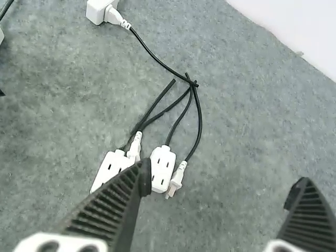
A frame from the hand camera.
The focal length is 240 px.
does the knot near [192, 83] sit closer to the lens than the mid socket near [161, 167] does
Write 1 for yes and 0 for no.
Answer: 0
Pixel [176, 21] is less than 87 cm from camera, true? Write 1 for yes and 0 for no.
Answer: 1
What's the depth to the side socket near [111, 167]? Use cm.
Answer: 25.7 cm
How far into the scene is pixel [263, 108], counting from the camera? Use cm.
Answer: 38.9 cm
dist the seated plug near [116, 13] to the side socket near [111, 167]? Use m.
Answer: 0.209 m
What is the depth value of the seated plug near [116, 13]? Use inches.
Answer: 12.8 in
